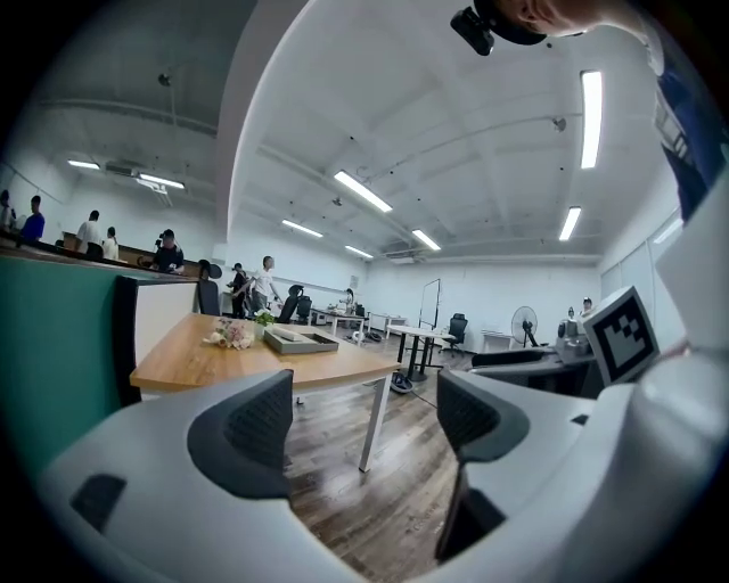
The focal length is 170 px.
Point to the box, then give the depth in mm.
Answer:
(300, 341), 770 mm

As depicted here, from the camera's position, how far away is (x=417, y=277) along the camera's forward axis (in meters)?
5.988

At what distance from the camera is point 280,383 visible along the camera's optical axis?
2.77 inches

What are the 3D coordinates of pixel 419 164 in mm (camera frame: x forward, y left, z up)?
(2710, -965, 2354)

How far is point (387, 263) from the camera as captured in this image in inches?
268.59

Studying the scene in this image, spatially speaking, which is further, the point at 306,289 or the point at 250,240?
the point at 306,289

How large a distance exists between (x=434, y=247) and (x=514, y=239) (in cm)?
220.2

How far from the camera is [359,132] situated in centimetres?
214.5

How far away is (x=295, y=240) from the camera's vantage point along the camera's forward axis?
5.601 m

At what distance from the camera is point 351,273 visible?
7.042 metres

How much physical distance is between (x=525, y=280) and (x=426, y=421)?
4804 millimetres

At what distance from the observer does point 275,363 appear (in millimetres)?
548

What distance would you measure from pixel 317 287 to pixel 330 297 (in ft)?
2.233

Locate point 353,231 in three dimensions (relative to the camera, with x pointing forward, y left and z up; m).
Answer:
(5.751, 0.485, 2.050)

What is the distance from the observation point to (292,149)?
250.0cm

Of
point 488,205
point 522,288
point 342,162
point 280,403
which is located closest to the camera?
point 280,403

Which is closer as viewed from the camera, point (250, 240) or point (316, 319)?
point (250, 240)

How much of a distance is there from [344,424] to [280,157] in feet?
13.588
